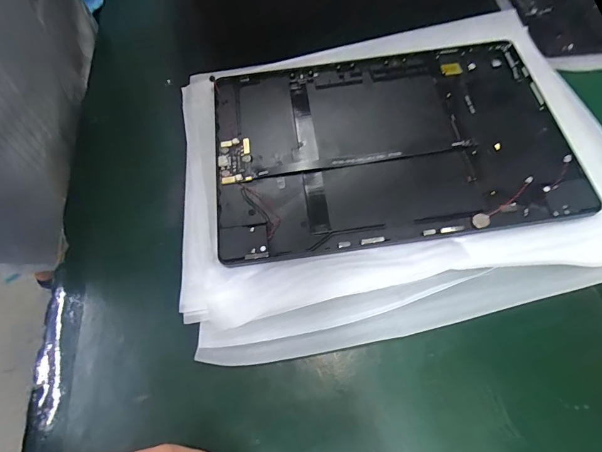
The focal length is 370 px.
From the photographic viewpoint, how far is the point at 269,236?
230mm

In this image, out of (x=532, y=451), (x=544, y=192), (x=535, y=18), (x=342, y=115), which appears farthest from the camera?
(x=535, y=18)

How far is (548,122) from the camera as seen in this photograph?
0.817 ft

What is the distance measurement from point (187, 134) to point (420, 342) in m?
0.21

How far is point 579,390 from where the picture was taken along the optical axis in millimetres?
207

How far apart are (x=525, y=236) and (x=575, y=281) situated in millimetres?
37

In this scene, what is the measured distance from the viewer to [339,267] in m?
0.22

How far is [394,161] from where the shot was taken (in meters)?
0.25

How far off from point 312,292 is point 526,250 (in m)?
0.13

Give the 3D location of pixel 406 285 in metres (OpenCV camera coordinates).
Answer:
(0.062, 0.034, 0.214)

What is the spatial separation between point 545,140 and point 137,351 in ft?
0.98

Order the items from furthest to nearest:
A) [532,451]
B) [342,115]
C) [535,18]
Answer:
[535,18], [342,115], [532,451]

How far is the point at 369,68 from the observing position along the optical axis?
281 millimetres

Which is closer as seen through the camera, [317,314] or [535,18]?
[317,314]

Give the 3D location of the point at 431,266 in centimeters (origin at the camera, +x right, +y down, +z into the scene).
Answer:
(7.7, 2.4, 21.5)

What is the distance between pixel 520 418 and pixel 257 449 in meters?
0.15

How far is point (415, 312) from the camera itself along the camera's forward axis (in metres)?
0.22

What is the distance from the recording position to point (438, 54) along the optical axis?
11.07 inches

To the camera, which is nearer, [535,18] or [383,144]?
[383,144]

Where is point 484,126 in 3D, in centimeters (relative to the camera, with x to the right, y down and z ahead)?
(12.8, -7.0, 25.2)

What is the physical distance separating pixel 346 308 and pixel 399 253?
46 mm

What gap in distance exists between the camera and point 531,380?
0.687 feet
